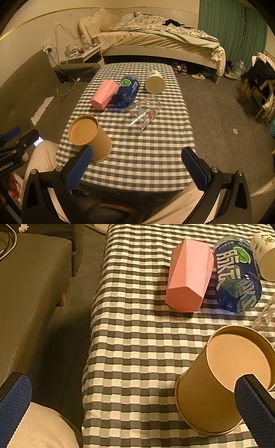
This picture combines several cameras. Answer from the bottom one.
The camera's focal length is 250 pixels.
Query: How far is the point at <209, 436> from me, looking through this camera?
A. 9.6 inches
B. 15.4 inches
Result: A
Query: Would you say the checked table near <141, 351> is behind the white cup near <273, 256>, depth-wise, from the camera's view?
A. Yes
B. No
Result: B
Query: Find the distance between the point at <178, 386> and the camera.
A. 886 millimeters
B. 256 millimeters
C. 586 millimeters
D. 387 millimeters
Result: B
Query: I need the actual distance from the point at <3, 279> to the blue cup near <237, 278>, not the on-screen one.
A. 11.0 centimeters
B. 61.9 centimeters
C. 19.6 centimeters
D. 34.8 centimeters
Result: B
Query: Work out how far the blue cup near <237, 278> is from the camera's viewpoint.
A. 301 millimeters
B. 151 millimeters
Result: A
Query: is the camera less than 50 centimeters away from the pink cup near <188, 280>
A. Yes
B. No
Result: A
